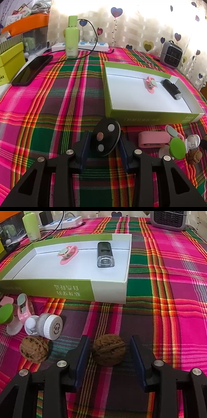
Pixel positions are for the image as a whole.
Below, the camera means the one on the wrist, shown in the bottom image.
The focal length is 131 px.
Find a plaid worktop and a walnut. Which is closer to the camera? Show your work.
Plaid worktop: at (194, 312), depth: about 13.8 cm
Walnut: at (108, 349), depth: about 10.3 cm
Depths: 10.3 < 13.8
Closer to the camera: walnut
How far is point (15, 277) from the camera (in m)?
0.224
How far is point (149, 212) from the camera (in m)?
0.438
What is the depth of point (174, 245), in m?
0.259
